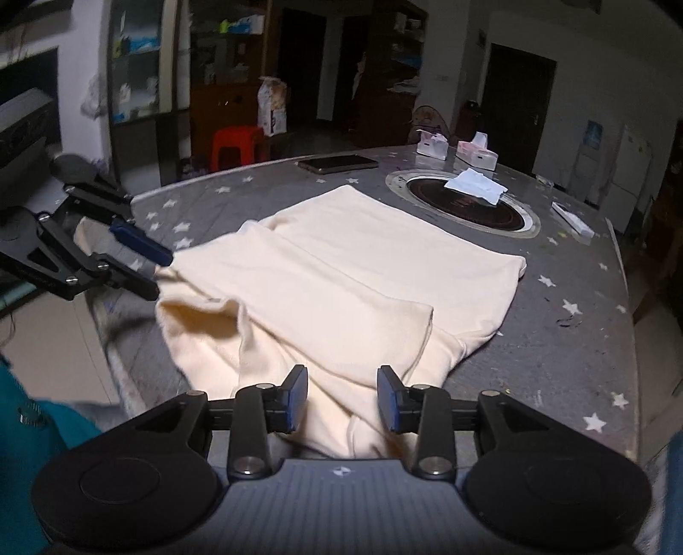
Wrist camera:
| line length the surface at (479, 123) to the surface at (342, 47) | 236.3 centimetres |
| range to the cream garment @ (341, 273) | 27.9 centimetres |
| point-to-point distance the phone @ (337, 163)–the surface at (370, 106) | 350.9 centimetres |
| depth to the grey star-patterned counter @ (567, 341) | 26.1 centimetres |
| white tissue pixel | (476, 185) |
